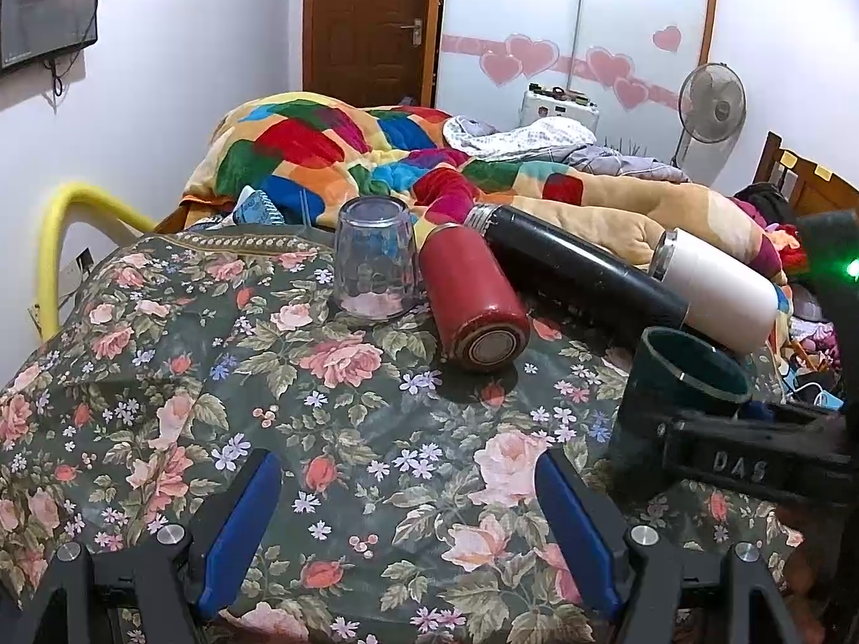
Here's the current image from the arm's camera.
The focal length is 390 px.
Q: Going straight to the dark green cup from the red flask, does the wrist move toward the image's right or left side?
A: right
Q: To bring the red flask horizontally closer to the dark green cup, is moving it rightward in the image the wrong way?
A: no
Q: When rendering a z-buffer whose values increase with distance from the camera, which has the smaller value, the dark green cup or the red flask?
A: the dark green cup
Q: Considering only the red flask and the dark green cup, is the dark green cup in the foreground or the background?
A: the foreground
